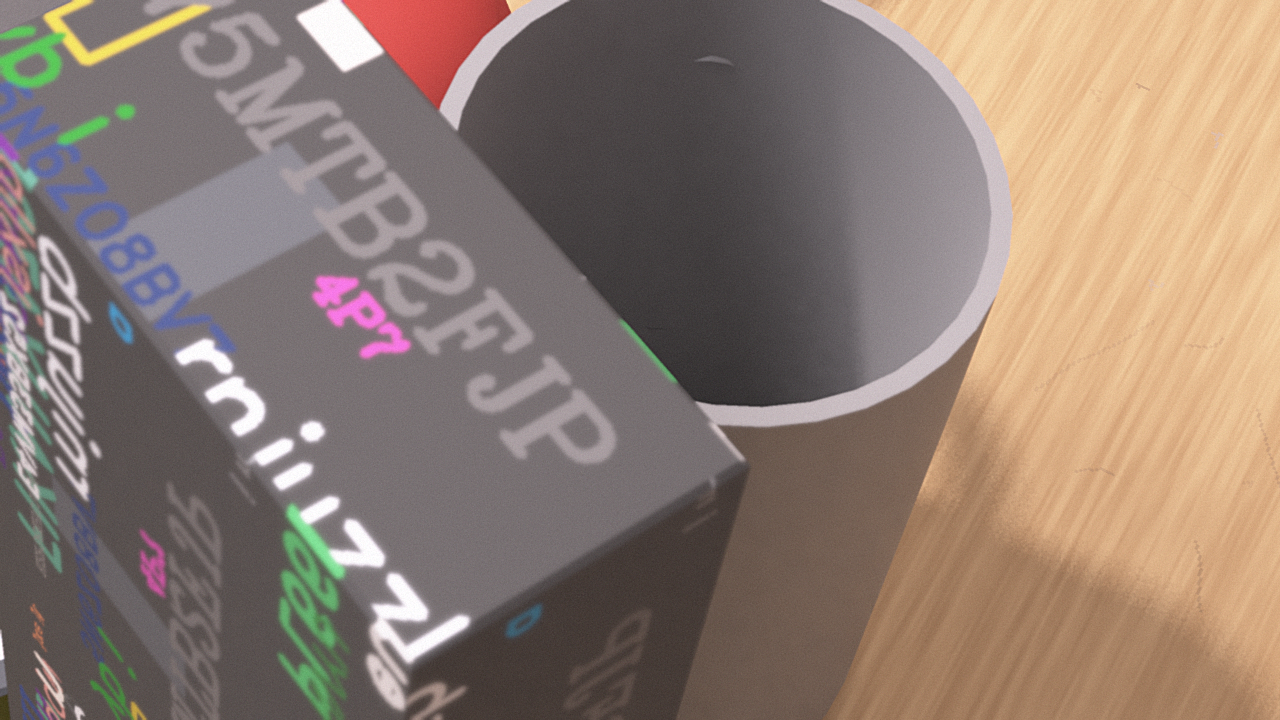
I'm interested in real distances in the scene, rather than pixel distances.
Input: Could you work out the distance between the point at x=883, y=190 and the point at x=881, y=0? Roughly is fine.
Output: around 142 mm
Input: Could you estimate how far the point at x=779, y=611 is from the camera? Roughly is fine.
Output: around 416 mm
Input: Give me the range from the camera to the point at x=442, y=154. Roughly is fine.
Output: around 298 mm
